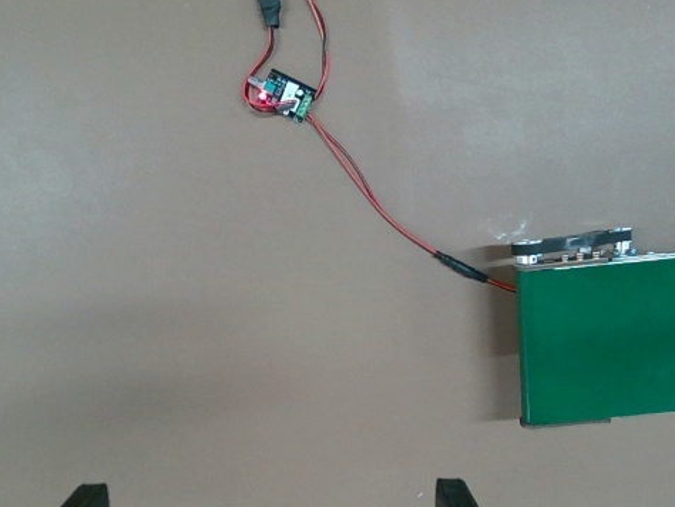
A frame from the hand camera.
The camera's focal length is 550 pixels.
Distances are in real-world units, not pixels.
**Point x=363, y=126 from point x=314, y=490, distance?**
Approximately 39.4 centimeters

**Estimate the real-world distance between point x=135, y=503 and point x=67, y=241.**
Approximately 30.0 centimeters

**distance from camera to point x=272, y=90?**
Approximately 54.1 centimeters

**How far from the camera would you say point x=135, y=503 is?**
Approximately 59.1 centimeters

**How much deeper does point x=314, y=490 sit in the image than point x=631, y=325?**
Approximately 8.2 centimeters

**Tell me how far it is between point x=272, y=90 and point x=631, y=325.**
Approximately 40.2 centimeters

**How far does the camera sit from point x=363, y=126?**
Approximately 55.8 centimeters

